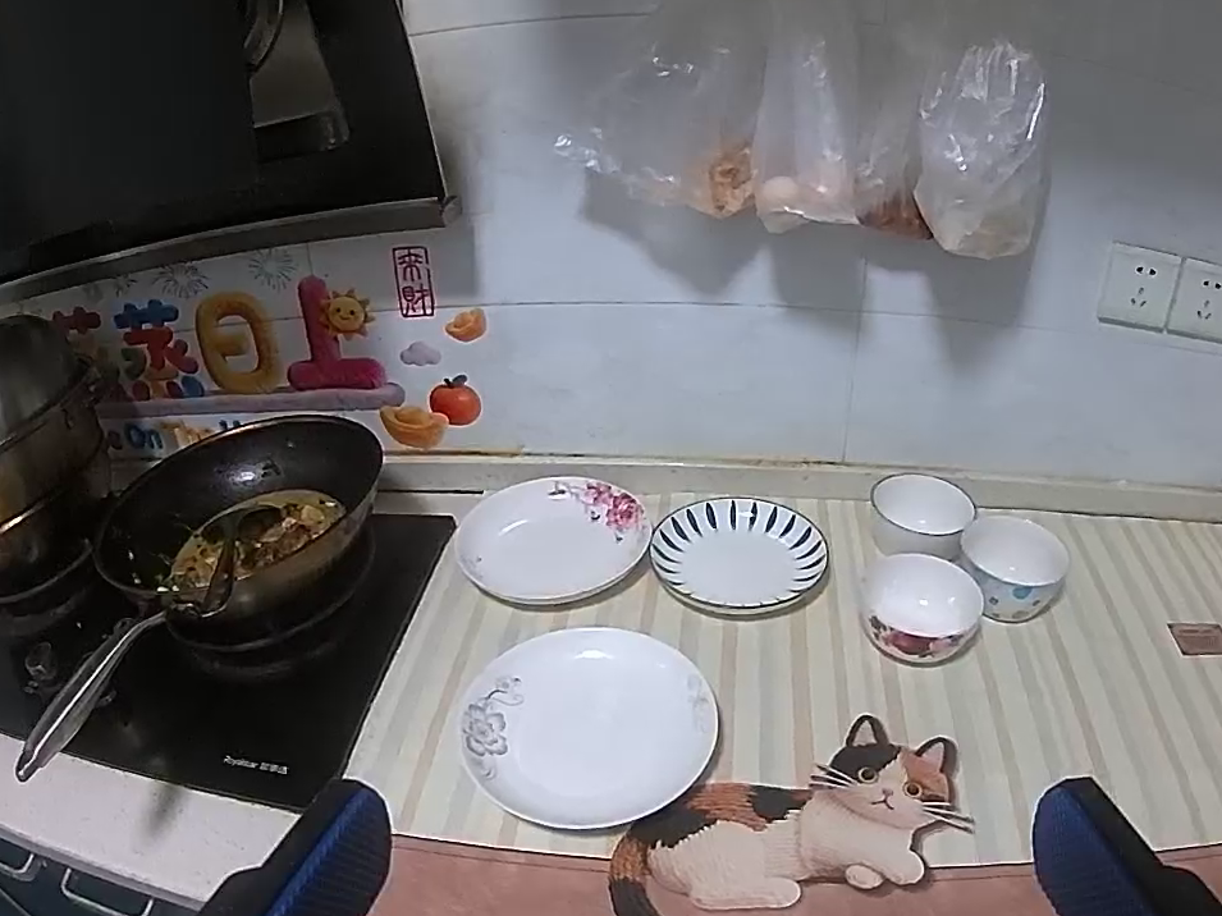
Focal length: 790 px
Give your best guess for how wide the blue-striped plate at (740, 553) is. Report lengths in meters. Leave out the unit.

0.180

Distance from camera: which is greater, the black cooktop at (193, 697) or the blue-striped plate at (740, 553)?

blue-striped plate

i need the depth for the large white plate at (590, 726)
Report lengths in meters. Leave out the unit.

0.632

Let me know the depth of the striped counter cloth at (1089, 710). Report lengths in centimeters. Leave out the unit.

64.6

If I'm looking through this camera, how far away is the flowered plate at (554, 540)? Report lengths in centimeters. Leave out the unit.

82.9

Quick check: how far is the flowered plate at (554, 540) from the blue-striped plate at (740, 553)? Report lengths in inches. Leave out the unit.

7.8

